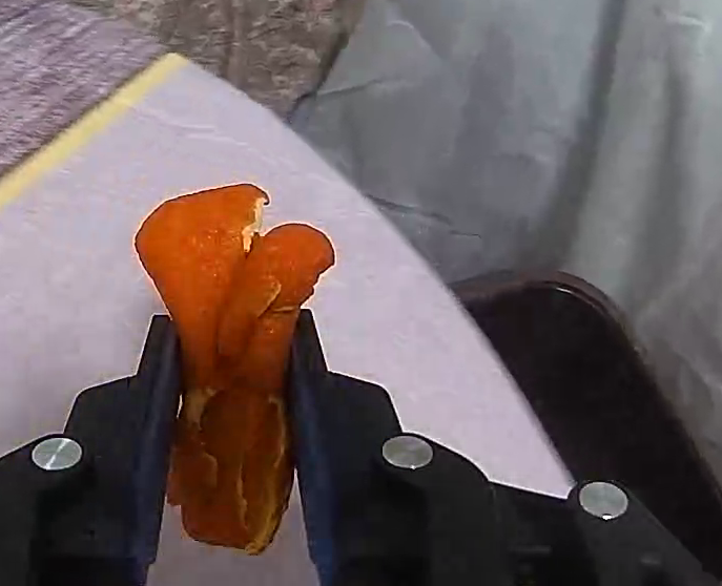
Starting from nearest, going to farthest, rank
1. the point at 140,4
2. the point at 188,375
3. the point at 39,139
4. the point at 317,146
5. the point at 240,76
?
the point at 188,375, the point at 39,139, the point at 140,4, the point at 317,146, the point at 240,76

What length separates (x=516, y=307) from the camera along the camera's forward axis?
49.9 centimetres

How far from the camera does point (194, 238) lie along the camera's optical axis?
0.108 meters

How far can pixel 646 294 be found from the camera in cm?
51.3

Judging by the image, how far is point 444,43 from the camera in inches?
23.47

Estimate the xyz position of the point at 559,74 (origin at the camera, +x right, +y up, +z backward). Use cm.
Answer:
(18.4, 18.5, -53.6)

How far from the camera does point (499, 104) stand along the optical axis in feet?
1.934

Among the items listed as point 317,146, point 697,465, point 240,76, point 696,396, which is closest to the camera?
point 697,465

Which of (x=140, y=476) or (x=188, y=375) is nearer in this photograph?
(x=140, y=476)

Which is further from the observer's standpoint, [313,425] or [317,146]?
[317,146]

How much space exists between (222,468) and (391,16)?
0.621 meters

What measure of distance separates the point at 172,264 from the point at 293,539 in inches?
3.78

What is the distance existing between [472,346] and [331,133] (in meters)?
0.563

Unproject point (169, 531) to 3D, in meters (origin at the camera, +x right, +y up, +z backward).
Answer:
(-0.047, -0.065, -0.158)

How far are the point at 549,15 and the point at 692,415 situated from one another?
1.194 feet

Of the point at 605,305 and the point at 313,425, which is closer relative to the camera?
the point at 313,425

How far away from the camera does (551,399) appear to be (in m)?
0.552

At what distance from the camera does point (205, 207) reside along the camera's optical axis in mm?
114

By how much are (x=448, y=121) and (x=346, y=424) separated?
58.6 cm

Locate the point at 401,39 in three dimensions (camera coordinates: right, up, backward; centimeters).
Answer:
(4.8, 25.7, -63.0)

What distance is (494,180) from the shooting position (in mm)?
632

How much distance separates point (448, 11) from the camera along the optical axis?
1.907 ft

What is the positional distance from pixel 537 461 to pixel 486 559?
0.148 meters
